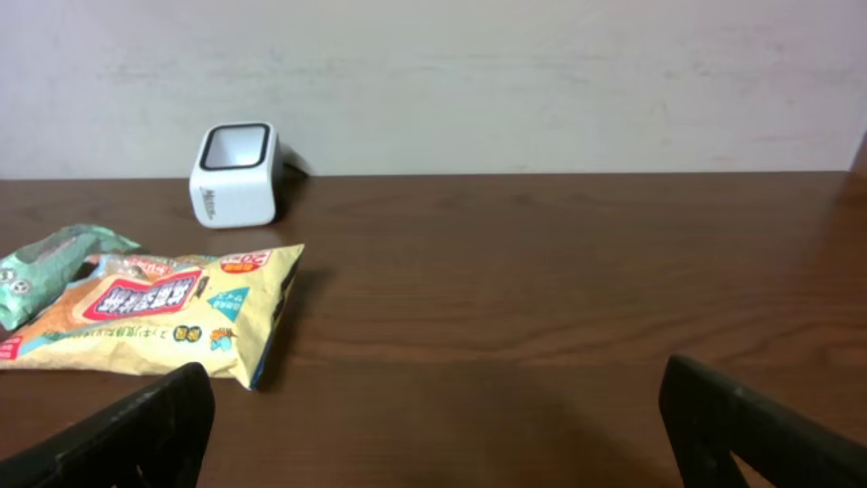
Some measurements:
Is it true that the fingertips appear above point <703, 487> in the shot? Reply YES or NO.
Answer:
YES
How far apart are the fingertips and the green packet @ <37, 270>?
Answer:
42.2 centimeters
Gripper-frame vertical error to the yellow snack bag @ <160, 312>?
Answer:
10.4 centimeters down
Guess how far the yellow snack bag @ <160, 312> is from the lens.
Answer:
31.2 centimeters
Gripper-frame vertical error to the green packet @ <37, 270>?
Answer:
10.1 centimeters down
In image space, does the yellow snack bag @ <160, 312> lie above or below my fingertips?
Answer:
above
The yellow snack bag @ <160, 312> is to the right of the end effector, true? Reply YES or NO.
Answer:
NO
